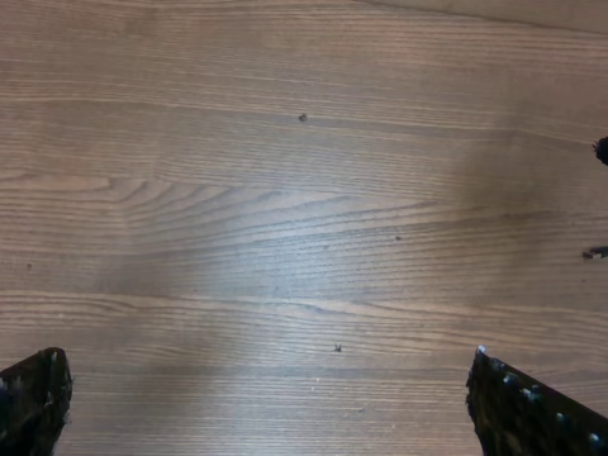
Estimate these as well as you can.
Along the viewing direction, how far away is pixel 142,117? (Unit: centimetres) Answer in a sentence.
=> Pixel 142,117 sits 44.7 centimetres from the camera.
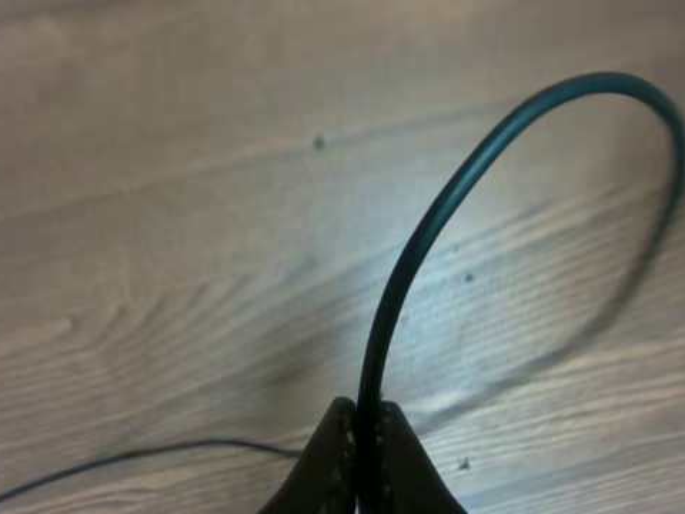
Along the viewing direction, how far away is pixel 374,296? (Unit: centimetres) Answer in a sentence.
=> Pixel 374,296 sits 35.3 centimetres from the camera.
